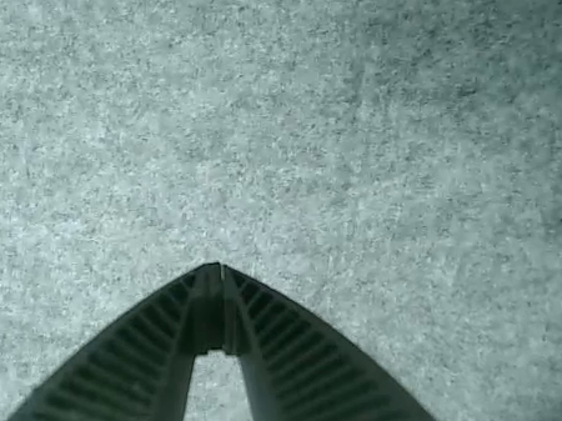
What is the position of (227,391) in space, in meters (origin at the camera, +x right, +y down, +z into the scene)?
(-0.025, 0.084, 0.266)

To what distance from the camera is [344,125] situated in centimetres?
23.2

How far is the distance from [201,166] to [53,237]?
7.8cm

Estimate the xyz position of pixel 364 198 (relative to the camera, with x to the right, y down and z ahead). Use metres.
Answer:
(0.035, -0.005, 0.239)

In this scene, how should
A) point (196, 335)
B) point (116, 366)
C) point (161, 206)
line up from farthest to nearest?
point (161, 206) → point (196, 335) → point (116, 366)

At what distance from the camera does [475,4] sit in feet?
0.711

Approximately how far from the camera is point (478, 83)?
0.224m

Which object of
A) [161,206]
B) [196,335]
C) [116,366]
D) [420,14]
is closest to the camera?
[116,366]

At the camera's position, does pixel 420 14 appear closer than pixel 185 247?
Yes

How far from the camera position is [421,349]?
25.1cm

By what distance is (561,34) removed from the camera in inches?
8.56

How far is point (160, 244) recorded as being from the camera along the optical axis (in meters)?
0.251

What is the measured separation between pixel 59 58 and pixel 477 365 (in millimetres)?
223

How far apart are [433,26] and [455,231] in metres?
0.083

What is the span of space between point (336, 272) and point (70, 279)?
0.400 ft

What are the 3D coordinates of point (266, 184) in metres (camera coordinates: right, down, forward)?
(-0.006, -0.011, 0.240)

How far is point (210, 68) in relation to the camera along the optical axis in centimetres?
23.0

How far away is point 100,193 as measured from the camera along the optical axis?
24.8 cm

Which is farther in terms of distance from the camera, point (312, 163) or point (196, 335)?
point (312, 163)

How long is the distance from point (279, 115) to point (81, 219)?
101 millimetres

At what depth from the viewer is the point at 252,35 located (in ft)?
0.740

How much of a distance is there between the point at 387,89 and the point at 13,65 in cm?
16.0

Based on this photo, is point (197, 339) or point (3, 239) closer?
point (197, 339)
